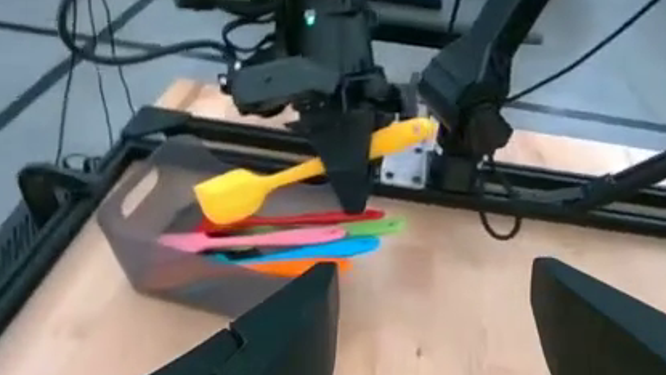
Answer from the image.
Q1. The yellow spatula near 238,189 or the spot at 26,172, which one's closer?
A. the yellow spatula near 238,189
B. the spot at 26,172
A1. A

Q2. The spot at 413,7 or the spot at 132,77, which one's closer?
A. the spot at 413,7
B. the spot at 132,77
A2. A

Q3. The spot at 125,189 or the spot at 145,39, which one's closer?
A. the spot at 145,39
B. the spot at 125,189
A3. B

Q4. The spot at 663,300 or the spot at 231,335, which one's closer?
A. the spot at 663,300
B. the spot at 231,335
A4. B

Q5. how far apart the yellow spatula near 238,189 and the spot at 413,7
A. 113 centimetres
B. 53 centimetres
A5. B

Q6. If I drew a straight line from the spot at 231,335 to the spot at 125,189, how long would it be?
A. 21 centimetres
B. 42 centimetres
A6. B

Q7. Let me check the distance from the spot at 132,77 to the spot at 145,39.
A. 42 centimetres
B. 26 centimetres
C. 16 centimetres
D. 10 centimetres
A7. A

